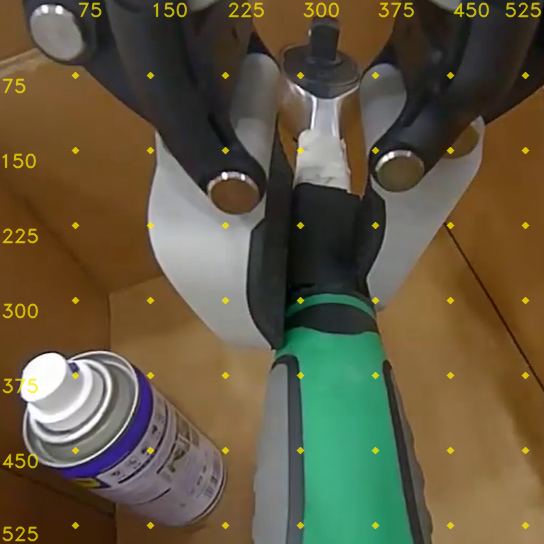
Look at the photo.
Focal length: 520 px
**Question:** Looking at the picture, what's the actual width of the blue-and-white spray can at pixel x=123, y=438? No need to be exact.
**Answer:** 5 centimeters

